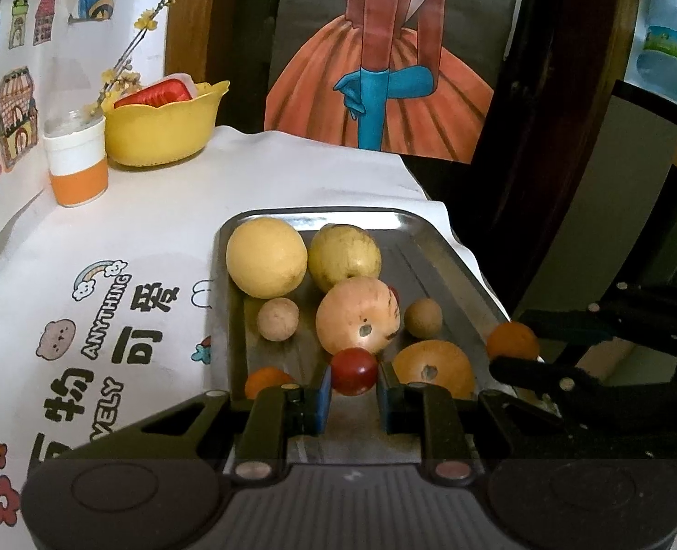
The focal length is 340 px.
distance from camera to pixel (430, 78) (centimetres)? about 73.5 centimetres
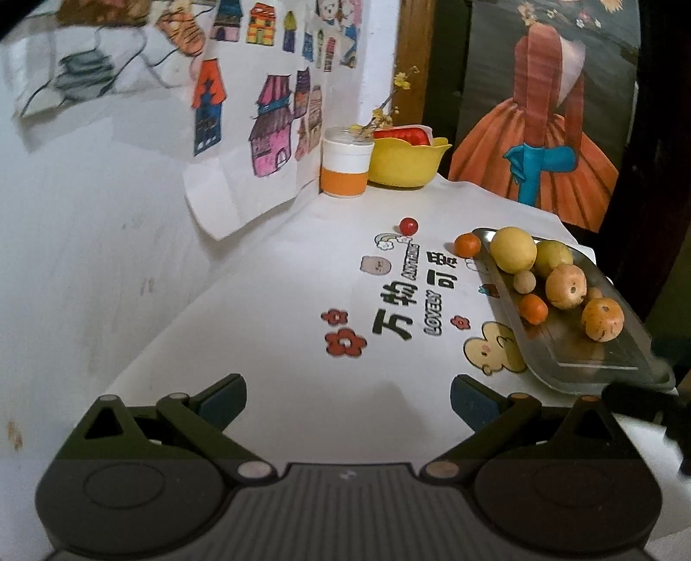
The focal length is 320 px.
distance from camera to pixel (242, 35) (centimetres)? about 19.1 centimetres
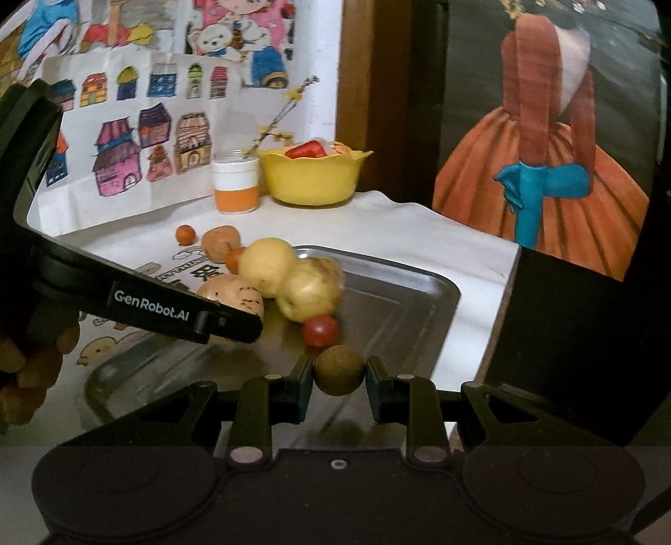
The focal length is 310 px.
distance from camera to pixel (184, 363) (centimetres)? about 20.3 centimetres
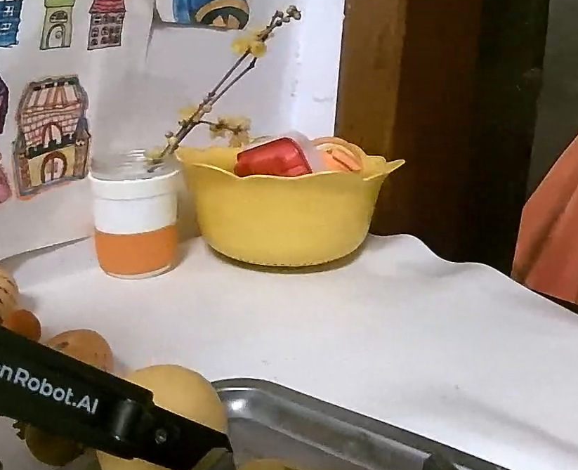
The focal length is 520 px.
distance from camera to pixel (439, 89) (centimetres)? about 62.5 centimetres
